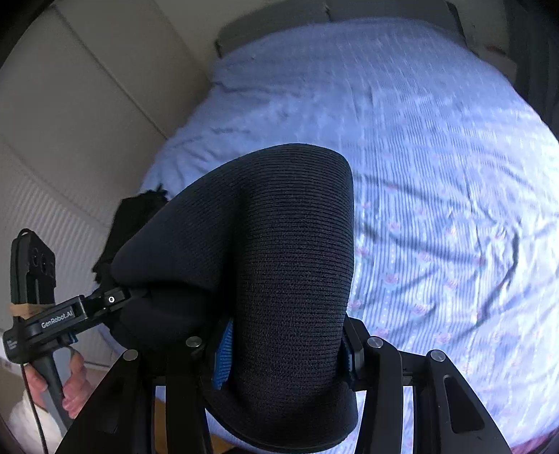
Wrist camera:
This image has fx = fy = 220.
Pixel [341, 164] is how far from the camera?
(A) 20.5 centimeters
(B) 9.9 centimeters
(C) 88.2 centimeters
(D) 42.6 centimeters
B
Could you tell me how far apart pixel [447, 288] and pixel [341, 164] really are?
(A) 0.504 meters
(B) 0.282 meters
B
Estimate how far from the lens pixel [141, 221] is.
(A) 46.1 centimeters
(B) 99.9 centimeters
A
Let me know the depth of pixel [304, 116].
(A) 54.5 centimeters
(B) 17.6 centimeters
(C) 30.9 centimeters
A
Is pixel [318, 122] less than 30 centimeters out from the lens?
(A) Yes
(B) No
B
